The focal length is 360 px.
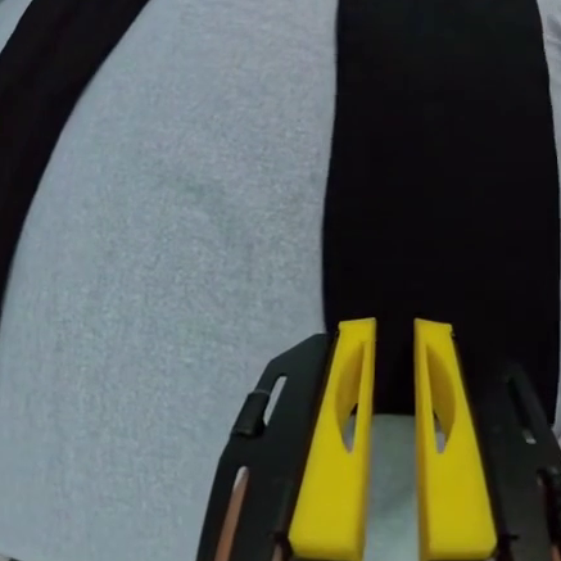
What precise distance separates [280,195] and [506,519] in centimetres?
18.3

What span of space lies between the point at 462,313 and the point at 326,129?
0.437ft

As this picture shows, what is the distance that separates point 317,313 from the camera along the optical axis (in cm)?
18.6

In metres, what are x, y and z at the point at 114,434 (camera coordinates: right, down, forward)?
(-0.098, 0.081, 0.186)

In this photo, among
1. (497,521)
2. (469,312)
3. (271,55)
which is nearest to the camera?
(497,521)

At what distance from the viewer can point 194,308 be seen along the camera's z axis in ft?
0.635

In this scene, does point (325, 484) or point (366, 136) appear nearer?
point (325, 484)

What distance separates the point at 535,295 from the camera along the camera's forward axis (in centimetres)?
17.2

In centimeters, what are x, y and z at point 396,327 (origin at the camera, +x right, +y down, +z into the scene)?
(5.8, 2.4, 17.6)

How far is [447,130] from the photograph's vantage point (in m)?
0.198

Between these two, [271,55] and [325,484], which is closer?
[325,484]

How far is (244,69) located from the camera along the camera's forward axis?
22.2cm

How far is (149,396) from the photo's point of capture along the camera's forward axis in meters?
0.188

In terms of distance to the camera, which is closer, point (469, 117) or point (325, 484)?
point (325, 484)

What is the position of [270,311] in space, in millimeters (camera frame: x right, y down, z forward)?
(-6, 16, 189)

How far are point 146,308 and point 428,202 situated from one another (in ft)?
0.544

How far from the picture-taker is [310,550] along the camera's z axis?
0.183 ft

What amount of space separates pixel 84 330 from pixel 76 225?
0.208 ft

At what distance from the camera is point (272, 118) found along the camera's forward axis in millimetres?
212

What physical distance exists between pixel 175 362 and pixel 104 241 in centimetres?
8.3

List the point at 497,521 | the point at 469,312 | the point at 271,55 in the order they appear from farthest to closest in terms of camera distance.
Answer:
the point at 271,55 → the point at 469,312 → the point at 497,521

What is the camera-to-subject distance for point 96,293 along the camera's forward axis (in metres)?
0.202

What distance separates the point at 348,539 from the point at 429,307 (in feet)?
0.468
